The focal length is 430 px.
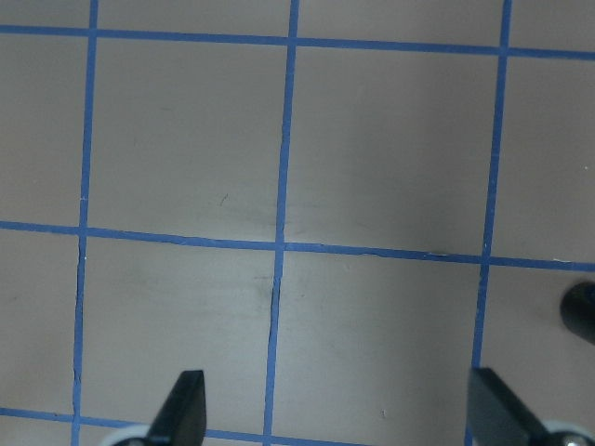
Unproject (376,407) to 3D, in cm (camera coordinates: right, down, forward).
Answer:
(9.1, 22.3, 51.6)

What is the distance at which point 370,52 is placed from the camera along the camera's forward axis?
1.625 feet

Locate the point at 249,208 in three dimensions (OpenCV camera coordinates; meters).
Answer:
(-0.062, -0.016, 0.512)

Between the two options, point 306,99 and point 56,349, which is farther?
point 56,349

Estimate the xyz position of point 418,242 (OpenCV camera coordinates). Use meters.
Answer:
(0.137, 0.023, 0.503)

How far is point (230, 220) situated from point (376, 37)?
0.893 feet

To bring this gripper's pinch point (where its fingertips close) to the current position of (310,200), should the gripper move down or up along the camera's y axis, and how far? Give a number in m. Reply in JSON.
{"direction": "up", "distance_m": 0.084}

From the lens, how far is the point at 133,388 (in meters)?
0.53

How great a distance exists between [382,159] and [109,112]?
331 millimetres

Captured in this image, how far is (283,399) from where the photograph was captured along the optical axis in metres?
0.52

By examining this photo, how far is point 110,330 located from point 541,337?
0.52 meters

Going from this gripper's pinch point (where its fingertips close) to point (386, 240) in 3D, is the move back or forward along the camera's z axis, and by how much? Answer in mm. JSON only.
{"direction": "forward", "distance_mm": 345}

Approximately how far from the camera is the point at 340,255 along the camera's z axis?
509 millimetres

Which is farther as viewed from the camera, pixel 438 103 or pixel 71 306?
pixel 71 306

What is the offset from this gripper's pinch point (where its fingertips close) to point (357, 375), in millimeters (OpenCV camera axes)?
(55, 126, 355)

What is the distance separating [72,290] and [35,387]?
135 millimetres

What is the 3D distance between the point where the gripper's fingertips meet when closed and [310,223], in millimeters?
353

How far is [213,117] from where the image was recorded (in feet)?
1.67

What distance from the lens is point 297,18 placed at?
49.8 centimetres

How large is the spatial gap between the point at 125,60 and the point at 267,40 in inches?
6.76

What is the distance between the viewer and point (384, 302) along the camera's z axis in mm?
509

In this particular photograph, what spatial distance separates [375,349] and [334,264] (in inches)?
4.46

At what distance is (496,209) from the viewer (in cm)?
49.6

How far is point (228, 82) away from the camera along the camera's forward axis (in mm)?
506
